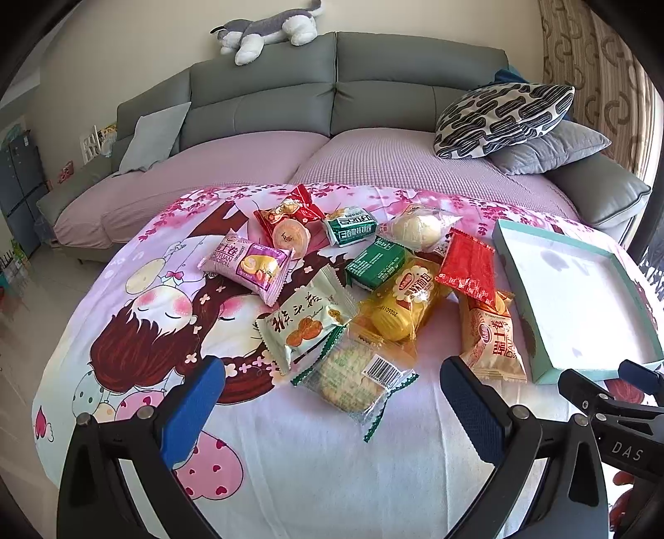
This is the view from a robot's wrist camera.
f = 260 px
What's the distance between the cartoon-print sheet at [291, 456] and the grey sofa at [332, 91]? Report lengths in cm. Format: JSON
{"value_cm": 114.8}
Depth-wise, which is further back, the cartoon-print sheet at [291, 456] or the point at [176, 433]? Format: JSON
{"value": "cartoon-print sheet at [291, 456]"}
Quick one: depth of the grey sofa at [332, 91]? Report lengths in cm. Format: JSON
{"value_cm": 83.2}
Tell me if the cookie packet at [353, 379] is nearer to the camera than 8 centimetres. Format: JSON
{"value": false}
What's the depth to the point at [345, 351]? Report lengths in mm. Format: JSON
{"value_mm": 187}
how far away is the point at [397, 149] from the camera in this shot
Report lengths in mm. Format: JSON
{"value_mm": 550}
